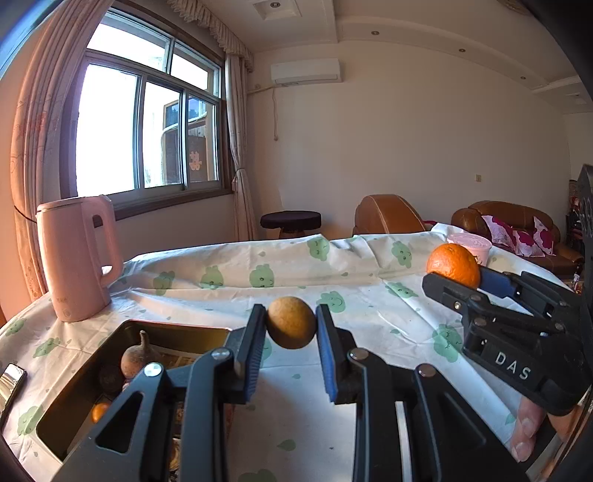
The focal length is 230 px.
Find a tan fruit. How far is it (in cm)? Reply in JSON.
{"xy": [292, 322], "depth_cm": 10.3}
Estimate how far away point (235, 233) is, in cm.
237.8
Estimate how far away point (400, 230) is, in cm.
119.2
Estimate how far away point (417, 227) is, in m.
1.175
